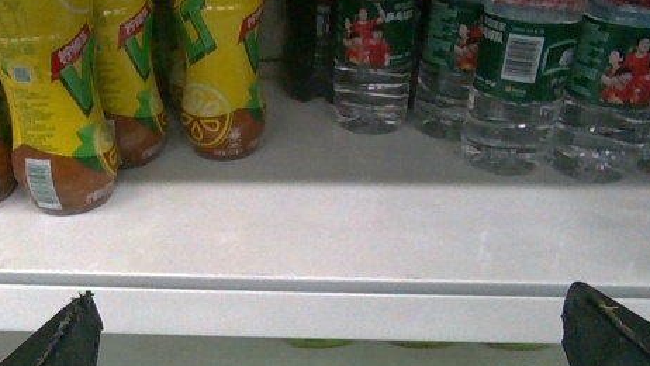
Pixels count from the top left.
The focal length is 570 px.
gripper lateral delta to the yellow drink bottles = left: 0.137 m
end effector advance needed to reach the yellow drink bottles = 0.239 m
